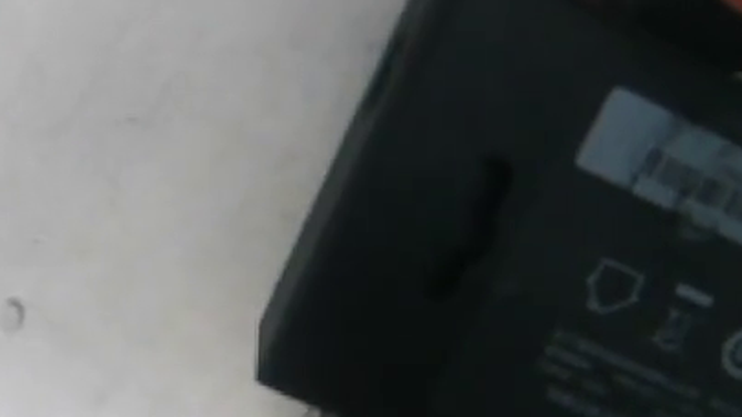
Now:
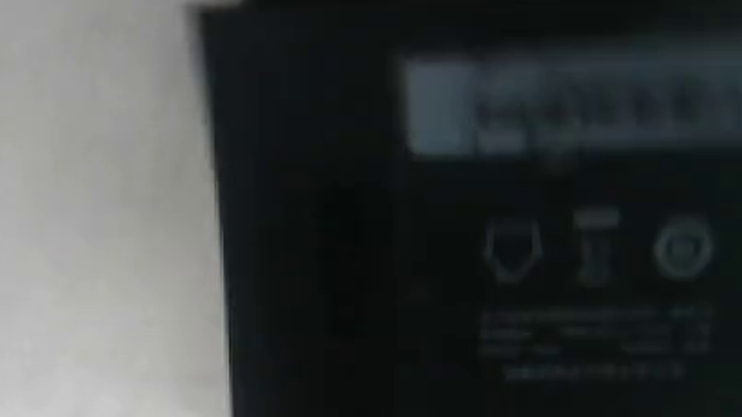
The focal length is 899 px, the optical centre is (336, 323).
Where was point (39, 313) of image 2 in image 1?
[157, 286]
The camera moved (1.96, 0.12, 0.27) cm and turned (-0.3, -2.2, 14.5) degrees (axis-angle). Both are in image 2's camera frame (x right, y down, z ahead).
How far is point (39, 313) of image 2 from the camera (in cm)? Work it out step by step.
Same point in image 1: (157, 286)
Lens distortion: small
With the camera's turn undone = (157, 286) rotated by (0.3, 2.2, -14.5) degrees = (188, 323)
Parallax in x = 188 - 39 = 149 px
Pixels from centre = 188 - 336 = -148 px
Depth = (focal length * move right - pixels from centre * move ahead) / parallax = (899 * 1.96 - (-148) * 0.27) / 149 = (1762.04 - (-39.96)) / 149 = 1802 / 149 = 12.1 cm
